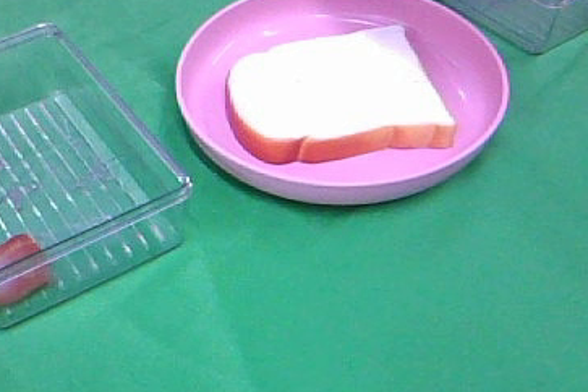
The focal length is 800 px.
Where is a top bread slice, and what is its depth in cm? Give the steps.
Position in the image: (318, 99)
Edge pixels: (229, 108), (433, 84)
Size in the image = √((433 - 229)² + (108 - 84)²) = 205 px
Physical size ≈ 13.1 cm
Depth = focal length × physical size / size in the image = 800 × 13.1 / 205 = 51.1 cm
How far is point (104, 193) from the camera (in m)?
0.499
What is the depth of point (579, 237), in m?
0.457
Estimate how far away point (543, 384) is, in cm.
39.8
